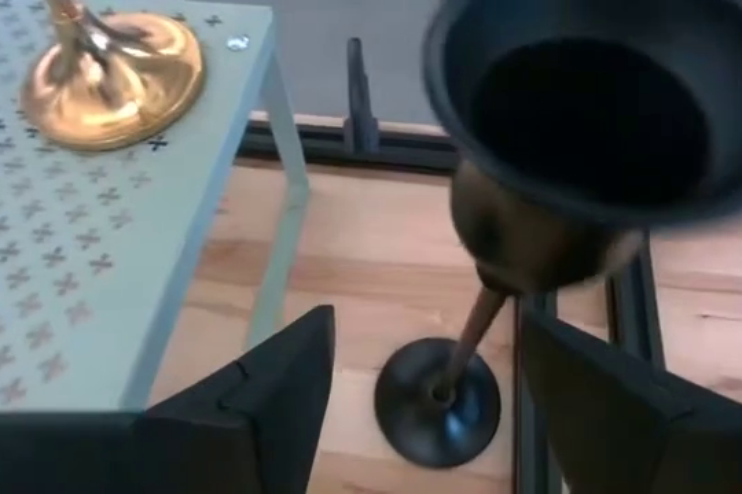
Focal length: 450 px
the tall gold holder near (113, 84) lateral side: left
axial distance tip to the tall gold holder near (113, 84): 0.066 meters
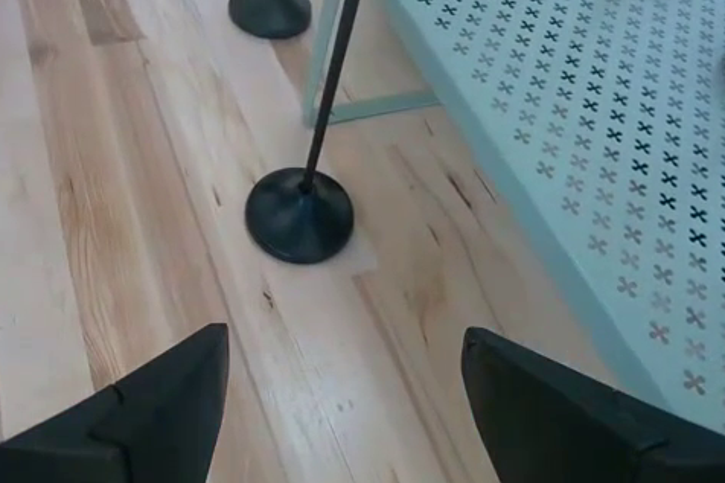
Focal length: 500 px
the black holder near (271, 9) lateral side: left
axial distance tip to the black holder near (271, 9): 0.336 meters
